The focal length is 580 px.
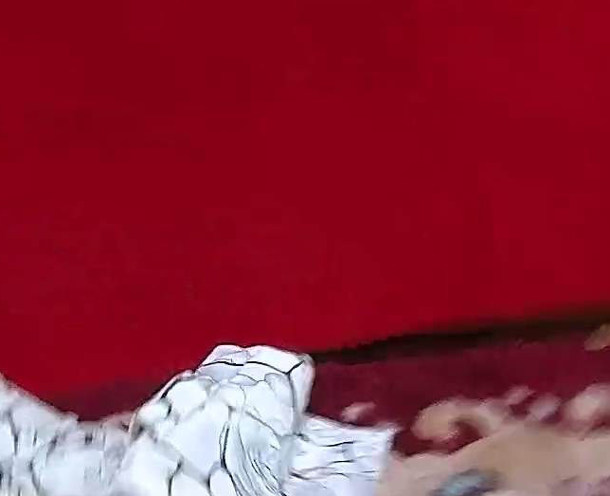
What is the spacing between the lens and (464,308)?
1.434 ft

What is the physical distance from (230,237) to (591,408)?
0.291 metres

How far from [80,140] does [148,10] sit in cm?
13.8

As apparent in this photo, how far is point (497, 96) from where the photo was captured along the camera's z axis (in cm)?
47.6

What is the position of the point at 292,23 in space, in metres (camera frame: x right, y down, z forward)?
(-0.001, -0.199, 0.489)

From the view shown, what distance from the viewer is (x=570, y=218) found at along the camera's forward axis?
1.492ft

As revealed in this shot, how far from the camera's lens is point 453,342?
1.390 feet

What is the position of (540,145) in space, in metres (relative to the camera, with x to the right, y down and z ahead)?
(0.203, -0.097, 0.468)

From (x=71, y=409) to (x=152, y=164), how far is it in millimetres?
211

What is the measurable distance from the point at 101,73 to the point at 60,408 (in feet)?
0.970

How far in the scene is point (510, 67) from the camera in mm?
483

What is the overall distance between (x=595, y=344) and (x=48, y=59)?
51.5cm

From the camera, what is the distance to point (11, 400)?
0.986ft

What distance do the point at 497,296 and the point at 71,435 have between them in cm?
32.6

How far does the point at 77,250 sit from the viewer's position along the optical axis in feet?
1.491

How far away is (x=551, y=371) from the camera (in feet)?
1.246

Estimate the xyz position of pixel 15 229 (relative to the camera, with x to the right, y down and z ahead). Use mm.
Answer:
(-244, -25, 460)

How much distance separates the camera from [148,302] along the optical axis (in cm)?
44.4
